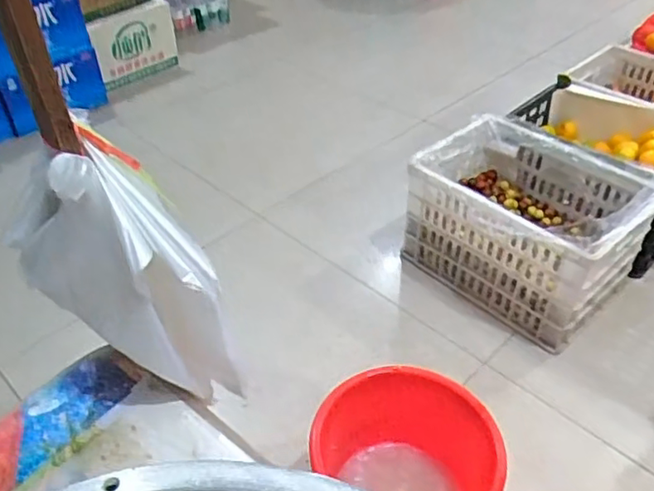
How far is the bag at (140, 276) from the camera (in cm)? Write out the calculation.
Edges: (14, 220), (244, 394)
Actual size ~ 31.6 cm
Apparent size = sqrt((244 - 14)**2 + (394 - 220)**2) = 288 px
Focal length ~ 610 px
Depth = focal length * actual size / apparent size = 610 * 31.6 / 288 = 66.9 cm
